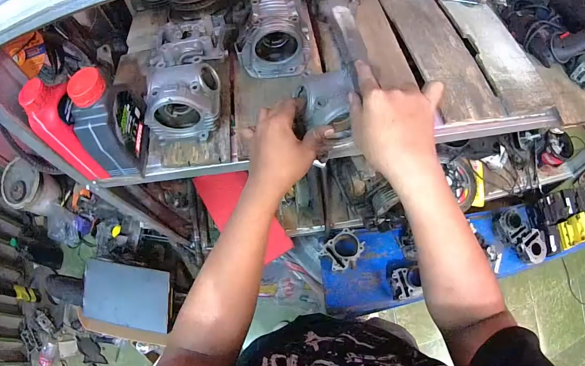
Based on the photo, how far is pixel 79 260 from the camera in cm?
155.9

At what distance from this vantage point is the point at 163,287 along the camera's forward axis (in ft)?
3.431

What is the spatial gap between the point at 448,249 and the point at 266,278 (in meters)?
1.051

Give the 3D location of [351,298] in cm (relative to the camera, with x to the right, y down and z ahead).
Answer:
(18.8, 37.5, 100.7)

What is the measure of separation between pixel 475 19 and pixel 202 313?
2.812 ft

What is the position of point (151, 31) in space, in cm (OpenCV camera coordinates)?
(-33.3, -34.5, 65.6)

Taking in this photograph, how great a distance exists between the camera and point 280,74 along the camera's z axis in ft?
1.903

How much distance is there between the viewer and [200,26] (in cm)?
53.6

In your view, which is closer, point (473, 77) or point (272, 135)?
point (272, 135)

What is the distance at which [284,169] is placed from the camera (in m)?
0.403

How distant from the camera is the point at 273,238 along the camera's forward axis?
99.3cm

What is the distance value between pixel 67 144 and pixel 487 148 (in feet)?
4.045

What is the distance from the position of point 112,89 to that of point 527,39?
33.87 inches

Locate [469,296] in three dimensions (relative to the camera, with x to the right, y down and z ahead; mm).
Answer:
(200, 135, 322)

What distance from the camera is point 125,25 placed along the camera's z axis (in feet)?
2.510

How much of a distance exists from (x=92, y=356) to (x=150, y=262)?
2.177ft

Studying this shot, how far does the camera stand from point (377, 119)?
0.335 m

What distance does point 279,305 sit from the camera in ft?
4.177

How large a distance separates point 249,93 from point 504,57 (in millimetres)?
581
